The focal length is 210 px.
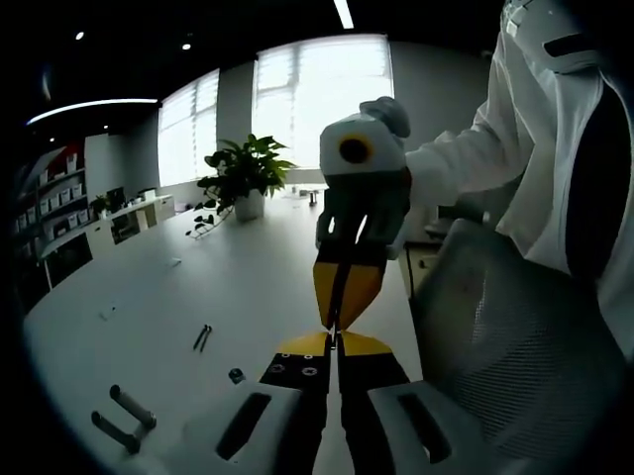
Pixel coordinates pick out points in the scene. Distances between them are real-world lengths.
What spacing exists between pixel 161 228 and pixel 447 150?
1.15 metres

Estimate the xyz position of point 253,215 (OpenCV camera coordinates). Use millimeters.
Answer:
(-320, -111, 828)

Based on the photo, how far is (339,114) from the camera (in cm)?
214.7

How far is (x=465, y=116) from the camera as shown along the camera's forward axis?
1.76 meters

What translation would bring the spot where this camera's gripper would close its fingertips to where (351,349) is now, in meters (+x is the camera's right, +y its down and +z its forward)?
(0.007, -0.005, -0.022)

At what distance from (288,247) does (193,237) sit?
1.305ft

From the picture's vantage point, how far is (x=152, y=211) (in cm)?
221.0

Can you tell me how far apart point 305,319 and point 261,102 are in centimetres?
287.1

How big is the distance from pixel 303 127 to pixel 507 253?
101.36 inches

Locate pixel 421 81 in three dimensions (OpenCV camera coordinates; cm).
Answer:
(106.8, -187.7, 174.4)

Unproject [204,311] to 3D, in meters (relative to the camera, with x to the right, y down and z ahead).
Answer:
(-0.220, 0.122, 0.306)

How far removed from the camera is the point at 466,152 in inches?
8.66

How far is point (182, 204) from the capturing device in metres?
2.97

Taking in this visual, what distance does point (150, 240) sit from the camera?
63.5 cm

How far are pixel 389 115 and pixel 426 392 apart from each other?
0.19 metres

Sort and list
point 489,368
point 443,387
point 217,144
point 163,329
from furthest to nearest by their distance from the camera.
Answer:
point 217,144 → point 163,329 → point 443,387 → point 489,368

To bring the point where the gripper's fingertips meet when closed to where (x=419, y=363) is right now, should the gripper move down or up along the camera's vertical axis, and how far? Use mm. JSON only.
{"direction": "down", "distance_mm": 94}

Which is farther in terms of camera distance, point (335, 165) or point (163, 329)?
point (163, 329)

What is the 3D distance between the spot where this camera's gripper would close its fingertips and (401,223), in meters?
0.10

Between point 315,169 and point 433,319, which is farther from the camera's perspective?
point 315,169

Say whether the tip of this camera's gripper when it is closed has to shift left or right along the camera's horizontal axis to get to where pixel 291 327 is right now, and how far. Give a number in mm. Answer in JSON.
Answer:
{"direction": "left", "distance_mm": 60}

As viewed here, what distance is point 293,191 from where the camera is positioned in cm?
145.1

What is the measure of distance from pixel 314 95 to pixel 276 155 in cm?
192.1

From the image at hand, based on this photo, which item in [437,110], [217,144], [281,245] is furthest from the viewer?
[217,144]

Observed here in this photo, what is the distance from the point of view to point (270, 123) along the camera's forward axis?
230.2 cm

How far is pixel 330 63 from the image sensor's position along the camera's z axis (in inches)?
74.63

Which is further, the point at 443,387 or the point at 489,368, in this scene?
the point at 443,387
